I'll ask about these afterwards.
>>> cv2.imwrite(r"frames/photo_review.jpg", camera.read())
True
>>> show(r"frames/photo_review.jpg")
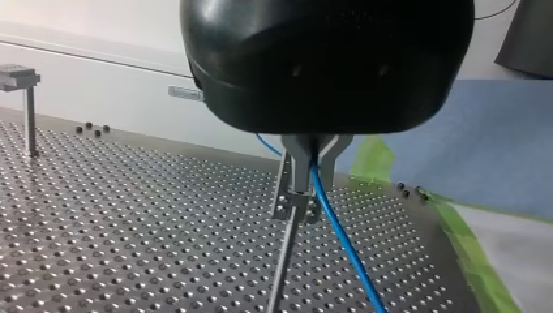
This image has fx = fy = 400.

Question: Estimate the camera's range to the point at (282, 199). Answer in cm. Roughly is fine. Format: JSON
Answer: {"answer_cm": 25}

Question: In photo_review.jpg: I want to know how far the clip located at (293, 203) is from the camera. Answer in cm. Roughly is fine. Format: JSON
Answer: {"answer_cm": 26}

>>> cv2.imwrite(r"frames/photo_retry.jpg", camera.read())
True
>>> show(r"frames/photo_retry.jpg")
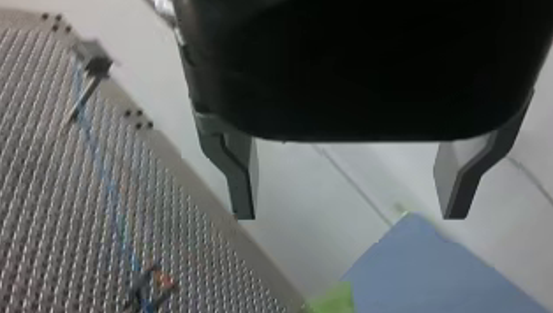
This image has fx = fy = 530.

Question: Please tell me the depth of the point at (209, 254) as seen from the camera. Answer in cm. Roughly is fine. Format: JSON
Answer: {"answer_cm": 81}

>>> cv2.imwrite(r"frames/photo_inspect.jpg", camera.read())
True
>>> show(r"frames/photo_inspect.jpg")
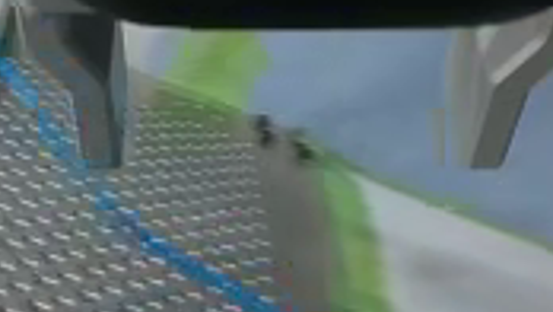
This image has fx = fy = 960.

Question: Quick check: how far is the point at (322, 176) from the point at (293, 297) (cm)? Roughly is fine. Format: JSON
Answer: {"answer_cm": 18}

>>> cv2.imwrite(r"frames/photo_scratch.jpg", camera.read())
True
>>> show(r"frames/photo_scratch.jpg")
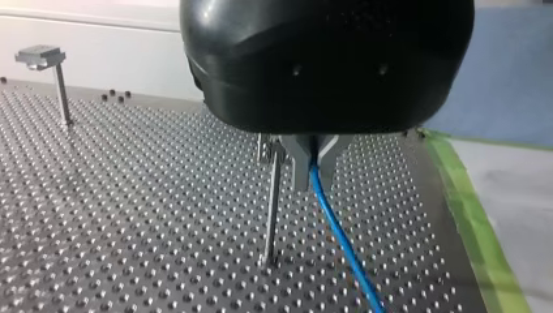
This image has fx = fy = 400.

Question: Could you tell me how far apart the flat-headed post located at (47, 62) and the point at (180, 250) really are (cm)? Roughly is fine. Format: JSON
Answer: {"answer_cm": 34}

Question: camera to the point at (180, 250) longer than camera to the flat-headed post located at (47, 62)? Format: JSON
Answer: {"answer": false}

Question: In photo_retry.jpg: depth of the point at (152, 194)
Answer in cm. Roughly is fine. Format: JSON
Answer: {"answer_cm": 83}

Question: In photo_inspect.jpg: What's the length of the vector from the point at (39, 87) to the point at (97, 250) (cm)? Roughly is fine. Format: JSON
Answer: {"answer_cm": 18}

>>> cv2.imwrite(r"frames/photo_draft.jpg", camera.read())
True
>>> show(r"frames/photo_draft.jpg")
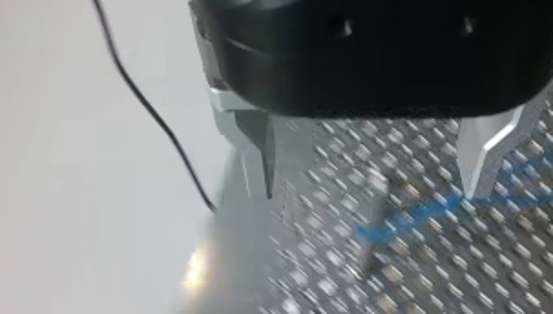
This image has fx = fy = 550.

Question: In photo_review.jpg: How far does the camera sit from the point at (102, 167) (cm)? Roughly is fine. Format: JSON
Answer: {"answer_cm": 52}

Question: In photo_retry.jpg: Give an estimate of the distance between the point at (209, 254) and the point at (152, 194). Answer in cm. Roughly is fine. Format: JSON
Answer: {"answer_cm": 13}

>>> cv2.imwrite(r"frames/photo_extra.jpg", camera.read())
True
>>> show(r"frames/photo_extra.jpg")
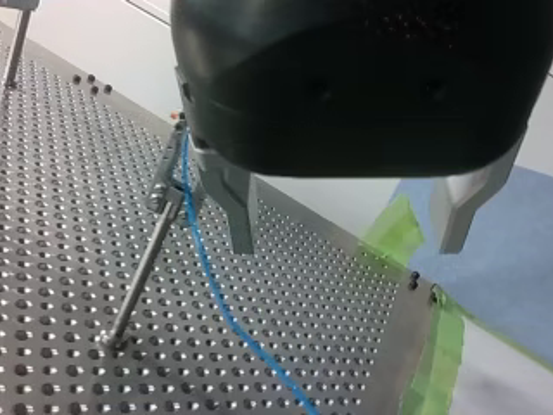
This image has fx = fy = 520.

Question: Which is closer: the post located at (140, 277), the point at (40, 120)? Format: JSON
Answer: {"answer": "post located at (140, 277)"}

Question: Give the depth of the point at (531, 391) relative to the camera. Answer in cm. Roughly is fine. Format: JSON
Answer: {"answer_cm": 56}

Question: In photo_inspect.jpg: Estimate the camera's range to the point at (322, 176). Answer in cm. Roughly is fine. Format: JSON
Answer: {"answer_cm": 68}

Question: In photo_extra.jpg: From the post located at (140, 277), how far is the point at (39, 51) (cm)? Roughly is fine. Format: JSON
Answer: {"answer_cm": 57}

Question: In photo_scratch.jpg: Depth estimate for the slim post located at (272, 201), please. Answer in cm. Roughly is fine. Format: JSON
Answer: {"answer_cm": 35}

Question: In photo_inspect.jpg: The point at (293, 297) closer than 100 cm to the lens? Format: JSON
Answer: {"answer": true}

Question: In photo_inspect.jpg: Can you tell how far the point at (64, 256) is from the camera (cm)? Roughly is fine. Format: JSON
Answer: {"answer_cm": 44}

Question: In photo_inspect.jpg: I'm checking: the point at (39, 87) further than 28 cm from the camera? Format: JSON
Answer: {"answer": true}

